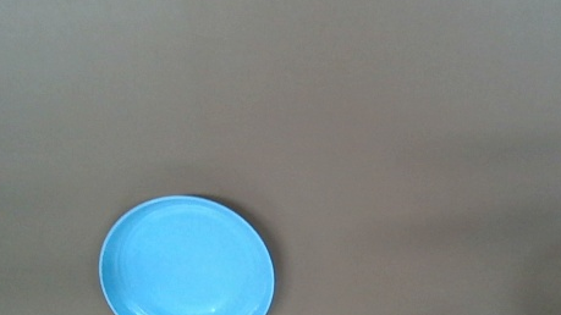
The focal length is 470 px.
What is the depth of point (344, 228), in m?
0.548
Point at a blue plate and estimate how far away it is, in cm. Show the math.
Position in the image: (186, 270)
Opposite edges: (100, 274), (273, 274)
Apparent size = 273 - 100 = 173 px
True size: about 19.9 cm
Depth = focal length * true size / apparent size = 470 * 19.9 / 173 = 54.1 cm
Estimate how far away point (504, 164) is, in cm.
52.8
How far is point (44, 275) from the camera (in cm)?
55.9
